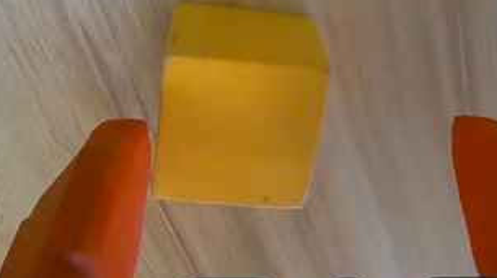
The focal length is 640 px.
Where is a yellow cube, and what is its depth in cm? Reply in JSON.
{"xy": [241, 106], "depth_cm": 15.2}
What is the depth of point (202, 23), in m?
0.17
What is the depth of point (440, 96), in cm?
19.6
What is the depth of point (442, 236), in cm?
22.1
